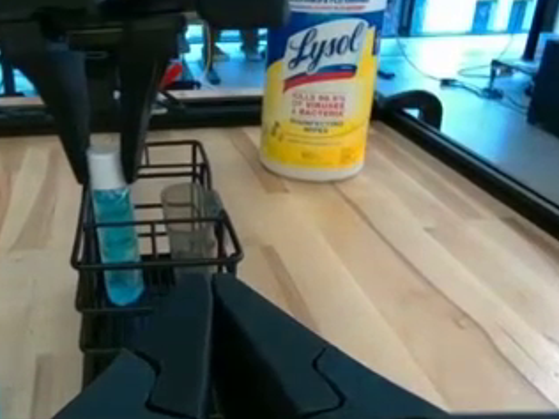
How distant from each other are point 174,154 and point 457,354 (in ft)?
1.213

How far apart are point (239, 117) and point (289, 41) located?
0.218 metres

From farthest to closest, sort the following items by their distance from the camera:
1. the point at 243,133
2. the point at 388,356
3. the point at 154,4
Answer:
1. the point at 243,133
2. the point at 388,356
3. the point at 154,4

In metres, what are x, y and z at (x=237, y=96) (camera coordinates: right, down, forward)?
(-0.059, -0.154, 0.785)

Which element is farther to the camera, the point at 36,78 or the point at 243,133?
the point at 243,133

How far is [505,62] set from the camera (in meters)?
4.262

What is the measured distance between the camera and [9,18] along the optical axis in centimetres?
24.9

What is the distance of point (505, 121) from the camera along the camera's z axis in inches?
140.23

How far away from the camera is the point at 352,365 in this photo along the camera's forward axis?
0.074 m

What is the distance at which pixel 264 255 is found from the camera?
0.454 m

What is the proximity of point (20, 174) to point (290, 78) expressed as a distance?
288 mm

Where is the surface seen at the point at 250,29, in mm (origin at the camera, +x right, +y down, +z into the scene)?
(-15, -87, 278)

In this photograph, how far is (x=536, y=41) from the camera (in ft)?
14.766

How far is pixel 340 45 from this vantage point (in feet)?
1.735

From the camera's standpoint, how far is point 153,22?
10.36 inches

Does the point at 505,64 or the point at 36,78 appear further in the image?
the point at 505,64

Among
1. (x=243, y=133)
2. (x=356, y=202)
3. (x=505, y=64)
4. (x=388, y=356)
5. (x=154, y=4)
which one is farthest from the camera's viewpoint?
(x=505, y=64)

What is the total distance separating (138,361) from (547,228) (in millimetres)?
513

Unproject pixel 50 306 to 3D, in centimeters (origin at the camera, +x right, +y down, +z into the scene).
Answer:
(-15.4, 6.6, 36.8)

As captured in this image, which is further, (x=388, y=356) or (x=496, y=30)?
(x=496, y=30)

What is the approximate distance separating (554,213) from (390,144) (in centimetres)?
21.9

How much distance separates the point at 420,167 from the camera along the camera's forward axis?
2.109ft

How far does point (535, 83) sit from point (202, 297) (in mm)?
3816
